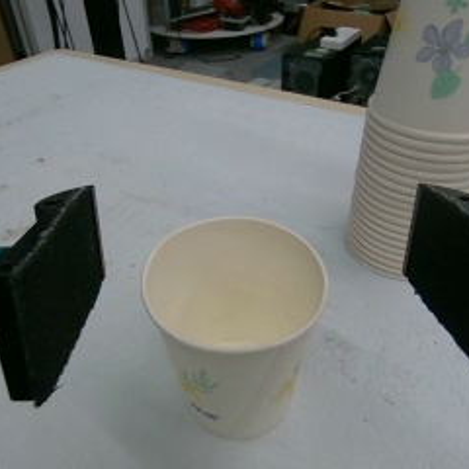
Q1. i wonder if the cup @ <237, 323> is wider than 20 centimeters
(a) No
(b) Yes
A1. a

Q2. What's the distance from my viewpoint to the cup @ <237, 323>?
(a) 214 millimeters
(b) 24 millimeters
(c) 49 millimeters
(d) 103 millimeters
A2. a

